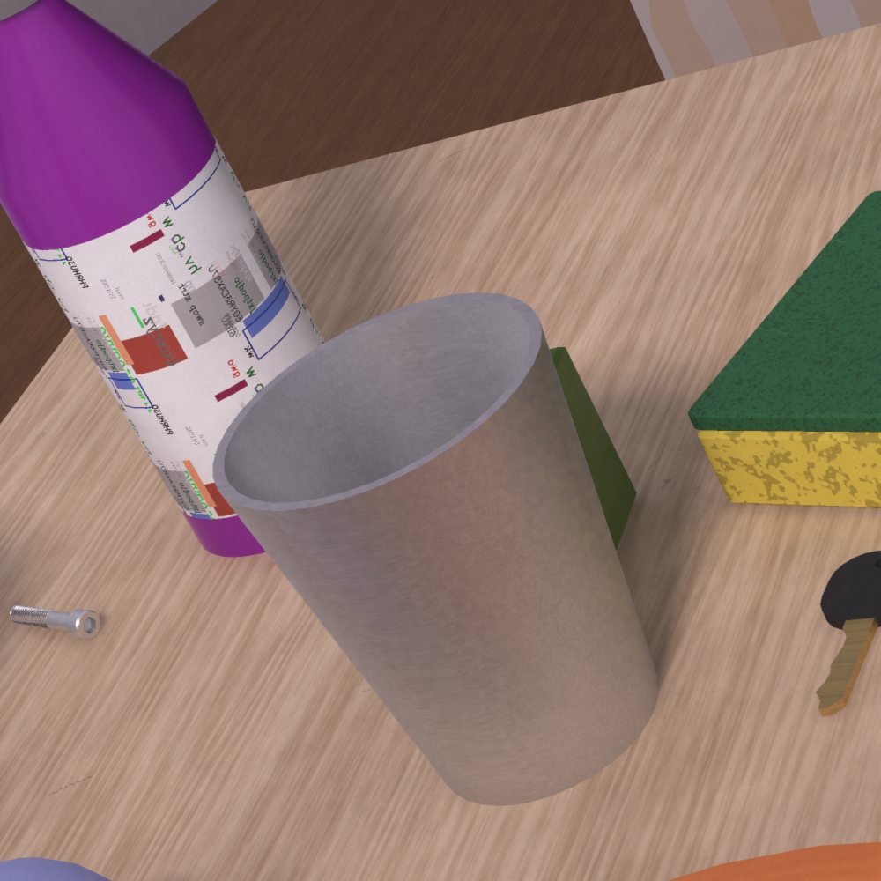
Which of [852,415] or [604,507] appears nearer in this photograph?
[852,415]

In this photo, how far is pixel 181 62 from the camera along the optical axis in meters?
3.842

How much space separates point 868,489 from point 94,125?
0.788 ft

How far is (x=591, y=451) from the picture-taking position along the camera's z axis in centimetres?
74.0

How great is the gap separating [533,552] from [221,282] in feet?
0.652

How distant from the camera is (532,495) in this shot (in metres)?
0.625

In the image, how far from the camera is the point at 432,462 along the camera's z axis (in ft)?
1.987

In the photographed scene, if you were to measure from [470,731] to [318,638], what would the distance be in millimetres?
130

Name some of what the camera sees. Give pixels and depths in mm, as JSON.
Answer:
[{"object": "cup", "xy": [451, 541], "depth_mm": 617}]

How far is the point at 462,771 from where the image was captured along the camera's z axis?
665 millimetres

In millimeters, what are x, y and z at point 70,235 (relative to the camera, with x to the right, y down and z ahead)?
(-105, -58, 780)

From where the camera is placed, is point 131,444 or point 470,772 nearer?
point 470,772

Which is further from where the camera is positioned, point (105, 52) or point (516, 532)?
point (105, 52)

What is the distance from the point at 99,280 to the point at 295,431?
0.134 metres

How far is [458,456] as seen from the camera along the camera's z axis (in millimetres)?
608

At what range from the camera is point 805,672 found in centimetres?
66.0

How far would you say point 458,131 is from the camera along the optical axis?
3.176 meters

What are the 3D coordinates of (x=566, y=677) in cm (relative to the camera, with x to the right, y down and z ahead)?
(3.0, 5.6, 64.7)
